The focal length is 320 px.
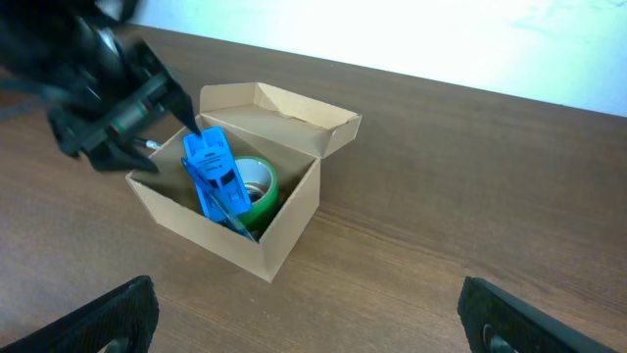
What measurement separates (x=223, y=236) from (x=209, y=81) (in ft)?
1.427

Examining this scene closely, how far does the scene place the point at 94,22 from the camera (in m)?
0.236

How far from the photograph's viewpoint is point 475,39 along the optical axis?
0.601 m

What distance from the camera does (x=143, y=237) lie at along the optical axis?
1.428 ft

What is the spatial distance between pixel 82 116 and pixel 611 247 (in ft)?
2.051

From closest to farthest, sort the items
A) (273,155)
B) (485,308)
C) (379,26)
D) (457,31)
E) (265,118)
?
(485,308)
(273,155)
(265,118)
(457,31)
(379,26)

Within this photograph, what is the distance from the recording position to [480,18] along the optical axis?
0.574 m

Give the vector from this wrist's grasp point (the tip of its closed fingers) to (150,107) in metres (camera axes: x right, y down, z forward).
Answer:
(-0.134, -0.092, 0.170)

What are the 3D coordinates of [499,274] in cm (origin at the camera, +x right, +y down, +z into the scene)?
(23.9, 12.5, 40.0)

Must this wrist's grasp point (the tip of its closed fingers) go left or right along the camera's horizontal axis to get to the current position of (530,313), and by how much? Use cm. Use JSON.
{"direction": "right", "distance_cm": 4.9}

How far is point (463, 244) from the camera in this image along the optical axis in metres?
0.426

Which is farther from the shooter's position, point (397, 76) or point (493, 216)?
point (397, 76)

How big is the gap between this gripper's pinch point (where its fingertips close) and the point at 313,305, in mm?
305

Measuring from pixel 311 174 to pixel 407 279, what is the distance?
7.03 inches

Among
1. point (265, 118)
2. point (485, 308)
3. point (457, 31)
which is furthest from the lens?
point (457, 31)

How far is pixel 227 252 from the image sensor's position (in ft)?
1.292

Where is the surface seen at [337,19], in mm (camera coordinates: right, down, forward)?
(57, -331, 671)

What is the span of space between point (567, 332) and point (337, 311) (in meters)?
0.336

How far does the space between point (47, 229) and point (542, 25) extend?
0.852 meters

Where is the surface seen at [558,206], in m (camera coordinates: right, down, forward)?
(0.368, 0.046, 0.467)

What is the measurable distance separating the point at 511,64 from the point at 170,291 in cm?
70.0

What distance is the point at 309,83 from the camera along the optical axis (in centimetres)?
67.6

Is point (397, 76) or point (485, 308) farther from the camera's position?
point (397, 76)

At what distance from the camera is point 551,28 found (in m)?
0.547

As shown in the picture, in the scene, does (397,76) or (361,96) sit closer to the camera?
(361,96)

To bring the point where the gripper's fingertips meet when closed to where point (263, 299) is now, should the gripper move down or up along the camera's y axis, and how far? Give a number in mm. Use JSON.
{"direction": "down", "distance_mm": 114}

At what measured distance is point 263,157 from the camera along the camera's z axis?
45.0cm
